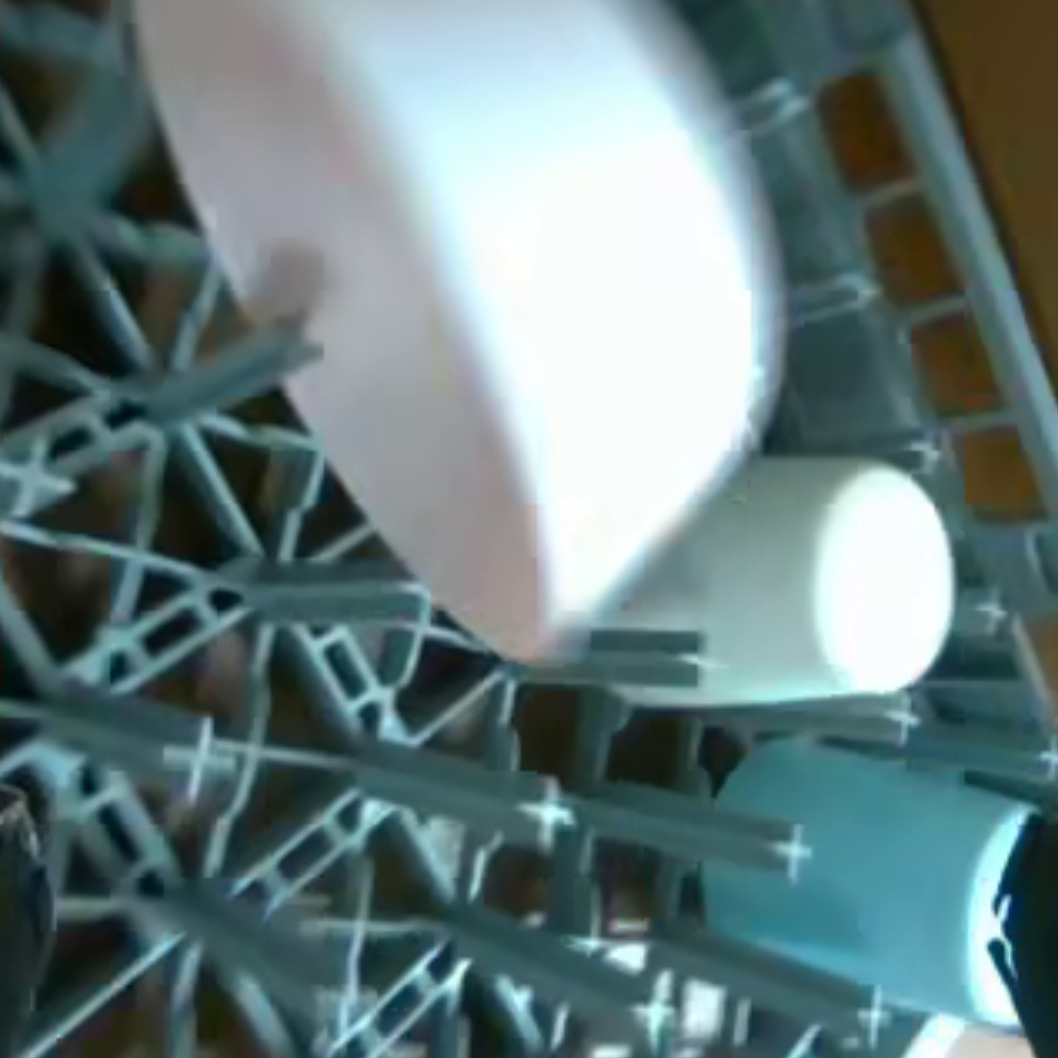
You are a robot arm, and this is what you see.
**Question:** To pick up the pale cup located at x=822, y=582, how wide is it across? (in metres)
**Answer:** My estimate is 0.078 metres.

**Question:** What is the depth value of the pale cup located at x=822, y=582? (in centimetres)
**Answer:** The camera is 25.2 centimetres from the pale cup located at x=822, y=582.

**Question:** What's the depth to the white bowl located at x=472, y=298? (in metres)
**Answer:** 0.131 metres, roughly.

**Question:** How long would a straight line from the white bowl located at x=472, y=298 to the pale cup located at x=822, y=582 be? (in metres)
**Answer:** Looks like 0.150 metres.

